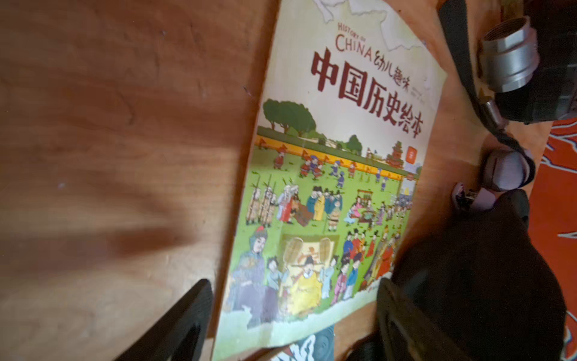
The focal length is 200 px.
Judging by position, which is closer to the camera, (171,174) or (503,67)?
(171,174)

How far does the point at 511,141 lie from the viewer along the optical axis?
29.3 centimetres

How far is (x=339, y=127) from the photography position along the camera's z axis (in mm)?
139

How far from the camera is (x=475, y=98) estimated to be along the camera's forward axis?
255 mm

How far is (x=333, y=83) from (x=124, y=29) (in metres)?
0.106

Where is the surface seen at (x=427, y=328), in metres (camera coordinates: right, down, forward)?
(0.045, 0.047, 0.066)

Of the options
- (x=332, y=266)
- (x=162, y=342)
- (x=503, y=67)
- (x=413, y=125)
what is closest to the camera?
(x=162, y=342)

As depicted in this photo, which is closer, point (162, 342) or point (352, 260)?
point (162, 342)

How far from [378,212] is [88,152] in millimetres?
193

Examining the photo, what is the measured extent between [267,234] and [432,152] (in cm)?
21.3

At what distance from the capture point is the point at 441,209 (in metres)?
0.272

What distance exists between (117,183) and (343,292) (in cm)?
17.5

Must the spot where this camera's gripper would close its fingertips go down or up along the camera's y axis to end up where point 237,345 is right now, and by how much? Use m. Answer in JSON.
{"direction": "down", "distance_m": 0.052}

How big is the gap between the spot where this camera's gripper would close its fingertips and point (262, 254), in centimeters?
3.7

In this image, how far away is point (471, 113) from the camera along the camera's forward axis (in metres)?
0.264

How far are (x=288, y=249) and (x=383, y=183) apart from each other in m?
0.101

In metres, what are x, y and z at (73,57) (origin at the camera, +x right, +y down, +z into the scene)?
(-0.080, -0.040, 0.074)

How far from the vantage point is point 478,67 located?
248 mm

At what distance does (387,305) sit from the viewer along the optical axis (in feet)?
0.287

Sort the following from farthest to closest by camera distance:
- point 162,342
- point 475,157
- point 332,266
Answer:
1. point 475,157
2. point 332,266
3. point 162,342

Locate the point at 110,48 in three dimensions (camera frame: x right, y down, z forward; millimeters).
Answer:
(-71, -46, 79)

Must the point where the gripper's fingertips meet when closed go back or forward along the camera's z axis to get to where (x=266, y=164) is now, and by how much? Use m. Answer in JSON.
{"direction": "forward", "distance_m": 0.022}

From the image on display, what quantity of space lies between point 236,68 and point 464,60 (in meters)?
0.259

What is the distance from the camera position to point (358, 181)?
0.159 metres

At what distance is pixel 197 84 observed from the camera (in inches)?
3.81

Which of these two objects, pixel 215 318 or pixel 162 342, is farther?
pixel 215 318

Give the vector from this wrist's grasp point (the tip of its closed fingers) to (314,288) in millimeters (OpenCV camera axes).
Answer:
(18, 29, 59)
